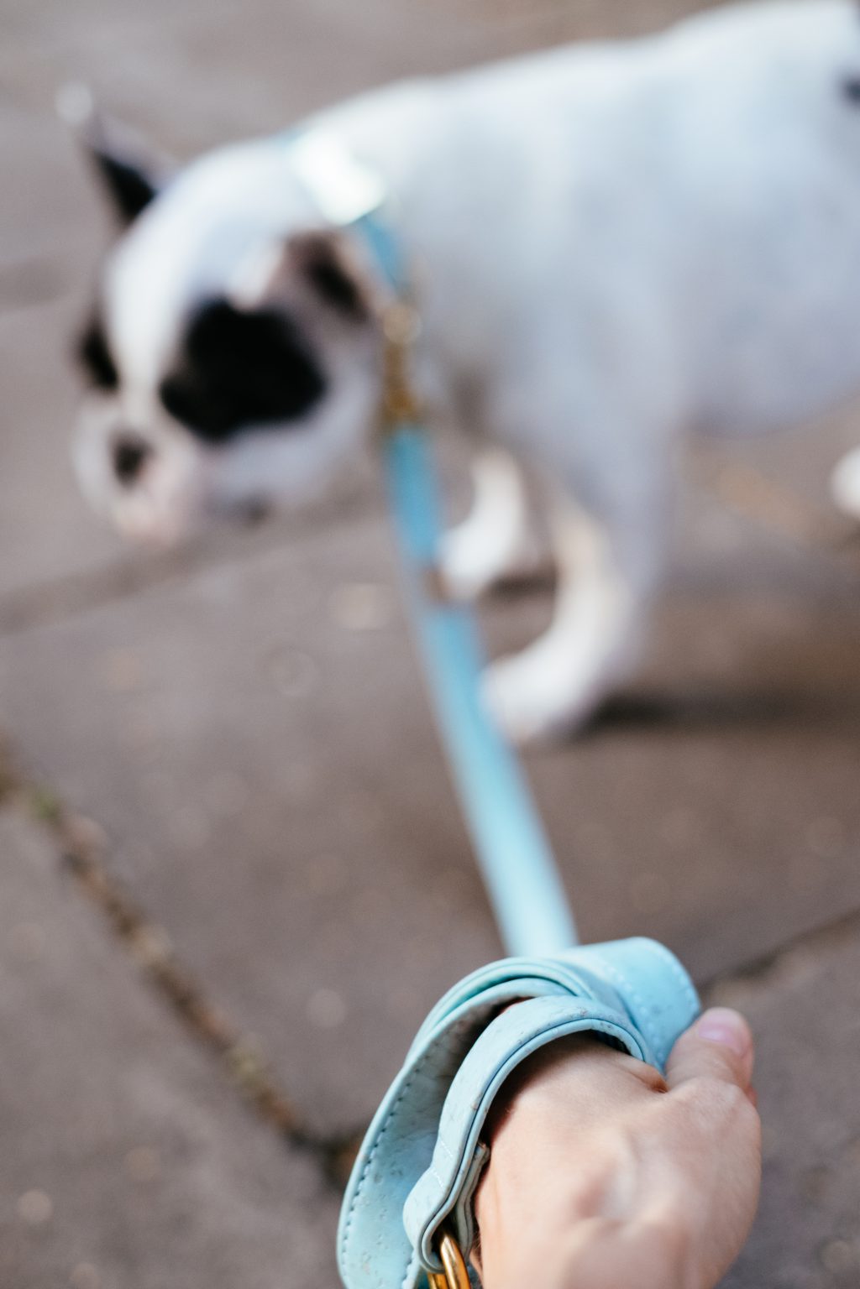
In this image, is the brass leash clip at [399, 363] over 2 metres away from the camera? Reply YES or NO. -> NO
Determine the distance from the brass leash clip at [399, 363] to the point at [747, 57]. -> 0.250 metres
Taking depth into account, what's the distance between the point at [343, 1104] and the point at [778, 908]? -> 0.235 metres
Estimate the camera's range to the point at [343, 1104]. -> 0.891 metres
